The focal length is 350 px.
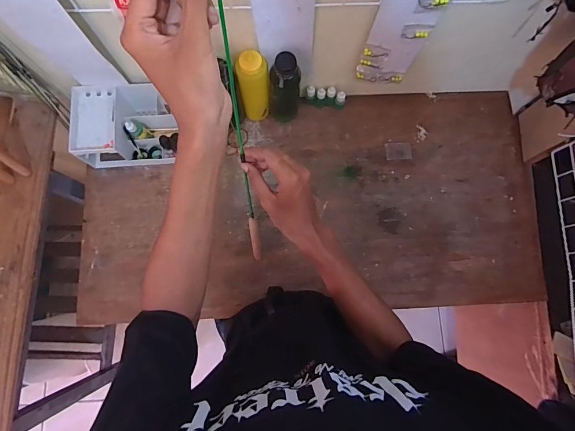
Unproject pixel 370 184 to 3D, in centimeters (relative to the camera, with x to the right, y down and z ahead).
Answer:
(18.6, -7.0, 79.9)

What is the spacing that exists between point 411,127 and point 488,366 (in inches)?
29.51

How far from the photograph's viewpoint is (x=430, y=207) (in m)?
0.79

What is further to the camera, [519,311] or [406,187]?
[519,311]

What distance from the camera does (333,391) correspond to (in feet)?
1.02

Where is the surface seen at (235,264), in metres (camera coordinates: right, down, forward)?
(-0.111, 0.104, 0.752)

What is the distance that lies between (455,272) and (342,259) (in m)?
0.41

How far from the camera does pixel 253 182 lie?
0.47m

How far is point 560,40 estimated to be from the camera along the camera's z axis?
739 mm

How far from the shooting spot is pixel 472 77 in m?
0.79

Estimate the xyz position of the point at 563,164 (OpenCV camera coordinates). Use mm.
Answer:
(612, -114, 788)

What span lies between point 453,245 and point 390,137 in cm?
28.2

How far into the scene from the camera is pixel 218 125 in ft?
0.99

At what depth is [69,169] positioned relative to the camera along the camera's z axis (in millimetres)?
825

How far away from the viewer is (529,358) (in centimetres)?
88.2

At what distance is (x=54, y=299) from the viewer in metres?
1.39

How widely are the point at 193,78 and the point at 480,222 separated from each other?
0.73 meters

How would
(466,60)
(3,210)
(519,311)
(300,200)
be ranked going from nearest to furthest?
(300,200), (3,210), (466,60), (519,311)

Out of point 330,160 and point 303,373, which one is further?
point 330,160

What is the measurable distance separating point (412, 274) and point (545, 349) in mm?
390

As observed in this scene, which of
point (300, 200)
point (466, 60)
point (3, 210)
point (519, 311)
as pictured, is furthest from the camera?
point (519, 311)

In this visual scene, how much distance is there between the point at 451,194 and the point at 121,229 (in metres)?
0.74

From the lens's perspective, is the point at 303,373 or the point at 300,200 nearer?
the point at 303,373
